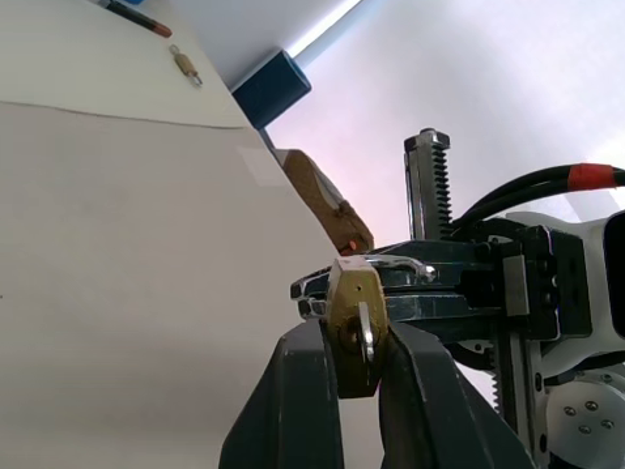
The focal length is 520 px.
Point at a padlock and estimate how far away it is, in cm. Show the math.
Pixel: (352, 315)
Endpoints: (328, 331), (388, 322)
Size in pixels = √((388 - 328)² + (331 - 322)²) = 61 px
Actual size ≈ 1.1 cm
Distance from the camera = focal length × actual size / size in pixels = 520 × 1.1 / 61 = 9.4 cm
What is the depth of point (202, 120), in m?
0.58
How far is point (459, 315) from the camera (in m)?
0.15
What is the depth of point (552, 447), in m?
0.28
